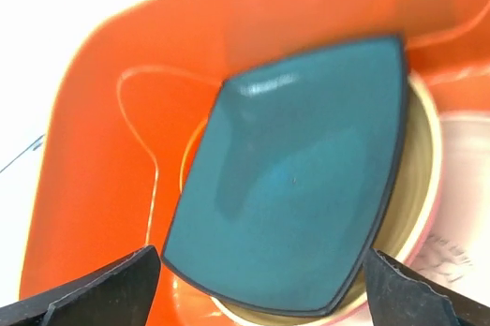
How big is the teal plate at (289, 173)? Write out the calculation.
Physical span ≈ 18.2 cm
Opposite edges: (244, 307), (341, 44)
Span in the image = √((341 - 244)² + (307 - 44)²) = 280 px
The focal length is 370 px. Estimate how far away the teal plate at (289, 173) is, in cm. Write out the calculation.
Distance from the camera = focal length · physical span / span in the image = 370 · 18.2 / 280 = 24.1 cm
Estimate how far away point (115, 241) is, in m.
0.339
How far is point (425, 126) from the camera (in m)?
0.197
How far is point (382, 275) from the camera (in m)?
0.126
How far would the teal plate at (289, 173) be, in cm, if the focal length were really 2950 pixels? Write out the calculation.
Distance from the camera = focal length · physical span / span in the image = 2950 · 18.2 / 280 = 191.8 cm
